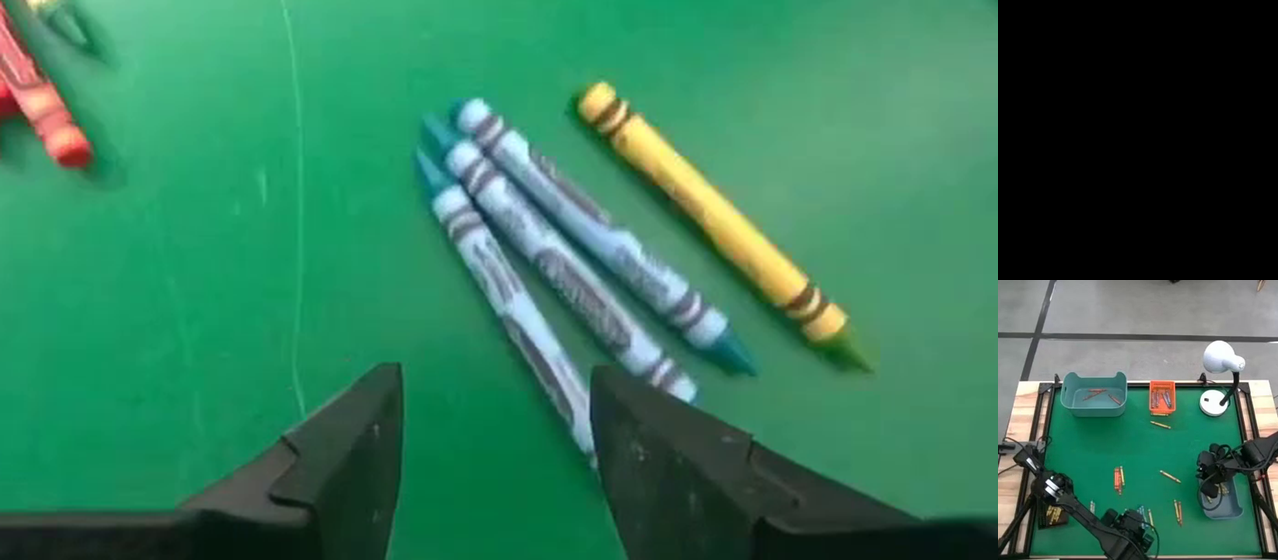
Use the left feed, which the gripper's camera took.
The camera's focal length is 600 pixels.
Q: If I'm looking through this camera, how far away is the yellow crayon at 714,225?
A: roughly 5.4 inches
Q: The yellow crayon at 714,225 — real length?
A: roughly 3.7 inches
